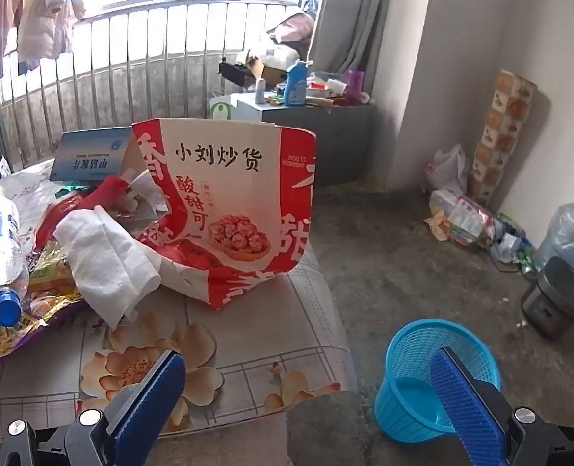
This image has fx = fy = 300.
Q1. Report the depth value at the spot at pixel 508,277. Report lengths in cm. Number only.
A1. 101.0

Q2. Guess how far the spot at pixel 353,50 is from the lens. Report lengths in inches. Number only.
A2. 53.4

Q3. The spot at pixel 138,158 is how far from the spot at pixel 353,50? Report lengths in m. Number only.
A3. 1.443

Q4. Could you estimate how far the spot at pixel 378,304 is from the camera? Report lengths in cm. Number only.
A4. 87.1

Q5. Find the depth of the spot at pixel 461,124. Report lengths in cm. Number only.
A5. 136.1

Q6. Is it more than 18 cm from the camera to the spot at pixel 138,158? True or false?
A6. True

